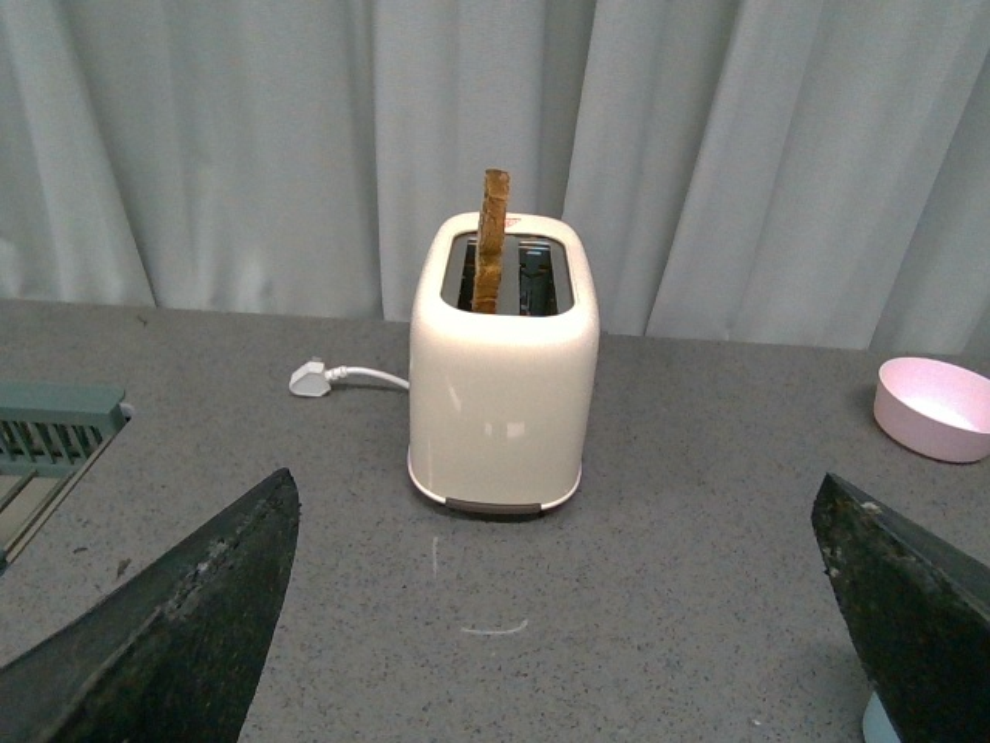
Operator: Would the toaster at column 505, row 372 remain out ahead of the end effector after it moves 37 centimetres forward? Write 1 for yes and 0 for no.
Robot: 0
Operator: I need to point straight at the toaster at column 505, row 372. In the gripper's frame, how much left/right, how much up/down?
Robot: 0.3 centimetres left; 12.3 centimetres down
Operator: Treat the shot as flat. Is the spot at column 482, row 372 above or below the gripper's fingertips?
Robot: above
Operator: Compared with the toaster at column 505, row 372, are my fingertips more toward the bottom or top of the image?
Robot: bottom
